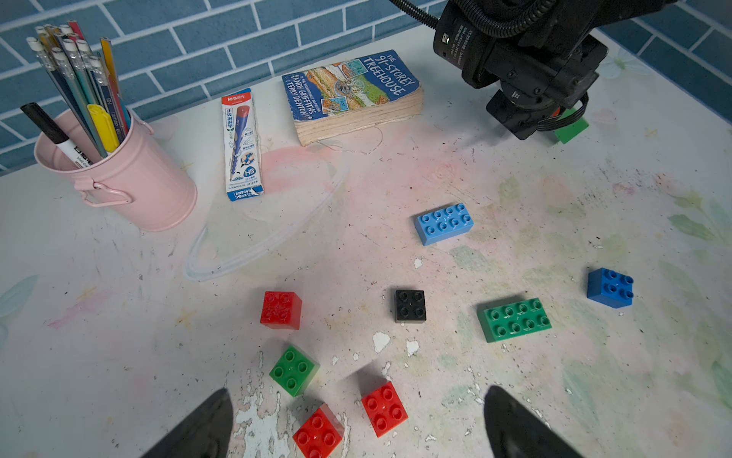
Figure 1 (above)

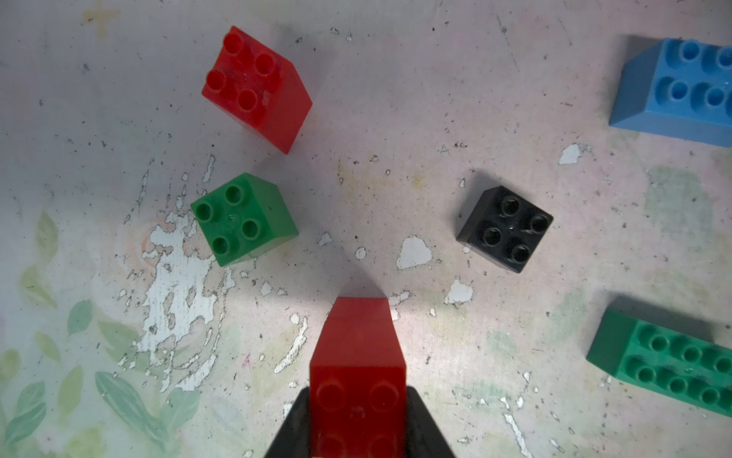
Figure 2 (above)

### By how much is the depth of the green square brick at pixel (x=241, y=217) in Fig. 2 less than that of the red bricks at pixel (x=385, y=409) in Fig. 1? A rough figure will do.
114 millimeters.

